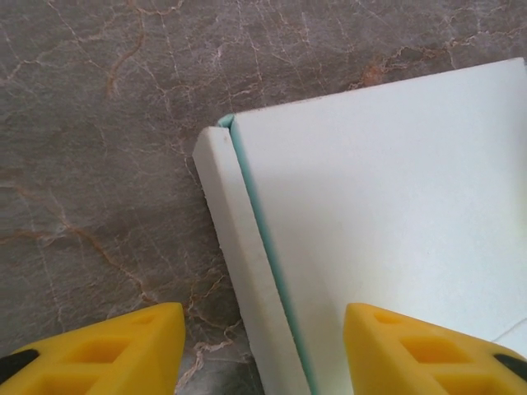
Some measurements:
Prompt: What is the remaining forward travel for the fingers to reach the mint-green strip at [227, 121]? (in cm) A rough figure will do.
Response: 3 cm or so.

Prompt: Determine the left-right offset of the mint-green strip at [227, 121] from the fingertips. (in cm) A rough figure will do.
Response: 1 cm to the left.

